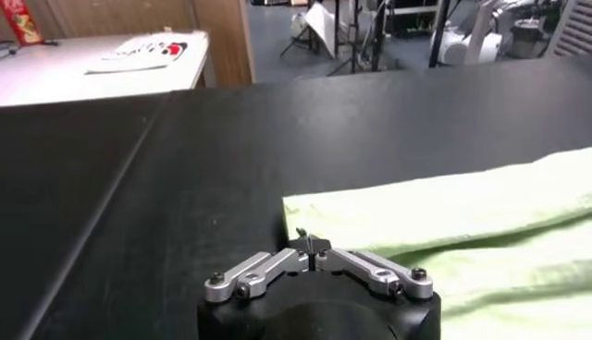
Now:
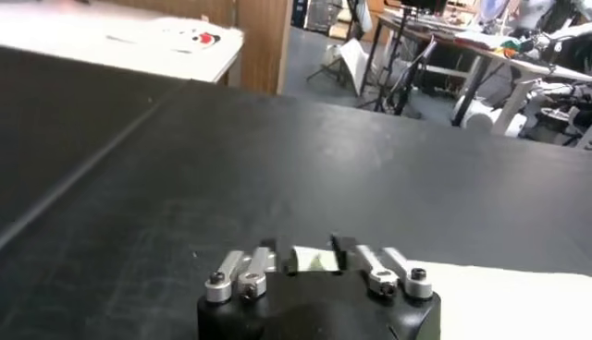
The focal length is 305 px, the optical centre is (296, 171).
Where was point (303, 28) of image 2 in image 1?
[265, 4]
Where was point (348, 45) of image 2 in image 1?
[312, 11]
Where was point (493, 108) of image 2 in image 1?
[464, 36]
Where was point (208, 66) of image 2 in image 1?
[183, 74]
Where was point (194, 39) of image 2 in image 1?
[164, 52]
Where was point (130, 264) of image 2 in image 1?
[172, 239]
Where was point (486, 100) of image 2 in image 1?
[458, 28]
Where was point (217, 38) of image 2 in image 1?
[184, 45]
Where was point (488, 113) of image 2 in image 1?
[461, 41]
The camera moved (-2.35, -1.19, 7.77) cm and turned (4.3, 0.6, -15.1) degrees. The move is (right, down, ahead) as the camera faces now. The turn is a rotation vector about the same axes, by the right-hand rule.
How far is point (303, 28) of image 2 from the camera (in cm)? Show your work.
Match in image 1: (265, 4)
Lens distortion: small
With the camera's turn undone = (265, 4) rotated by (-4.3, -0.6, 15.1) degrees = (303, 30)
Shift in y = 30 - 28 = 2 px, too small to triangulate
Depth by eye ≈ 594.1 cm
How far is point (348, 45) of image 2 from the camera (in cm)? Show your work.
Match in image 1: (312, 11)
Lens distortion: small
With the camera's turn undone = (312, 11) rotated by (-4.3, -0.6, 15.1) degrees = (345, 48)
Shift in x = 345 - 348 = -3 px, too small to triangulate
Depth by eye ≈ 306.0 cm
